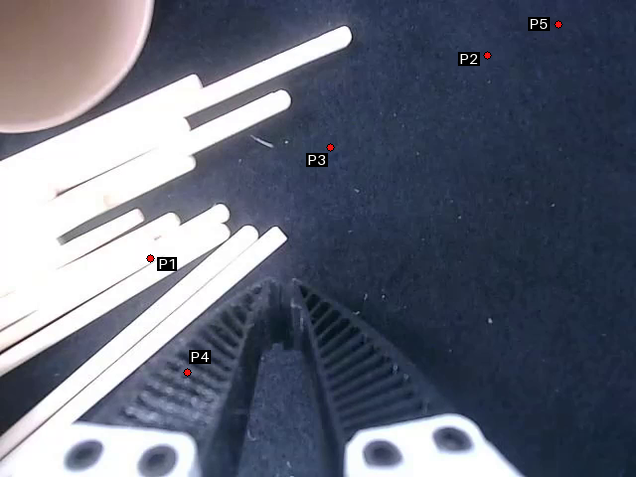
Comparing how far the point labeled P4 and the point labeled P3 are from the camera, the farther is the point labeled P3.
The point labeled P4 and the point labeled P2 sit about 0.12 metres from each other.
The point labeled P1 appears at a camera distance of 0.14 metres.
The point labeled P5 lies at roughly 0.13 metres from the camera.
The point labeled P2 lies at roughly 0.13 metres from the camera.
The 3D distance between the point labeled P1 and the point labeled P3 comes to 0.07 metres.
